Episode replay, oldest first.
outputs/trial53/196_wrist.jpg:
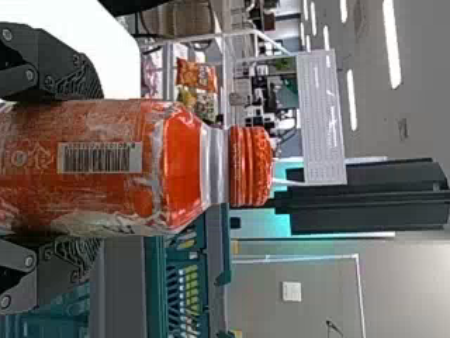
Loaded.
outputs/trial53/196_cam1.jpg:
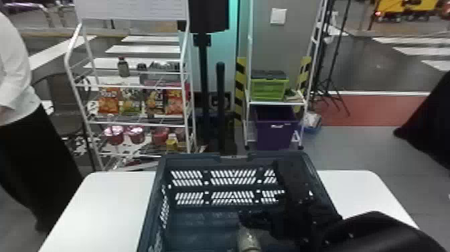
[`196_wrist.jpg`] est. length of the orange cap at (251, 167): 3.7 centimetres
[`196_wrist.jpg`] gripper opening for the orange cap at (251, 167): 1.9 centimetres
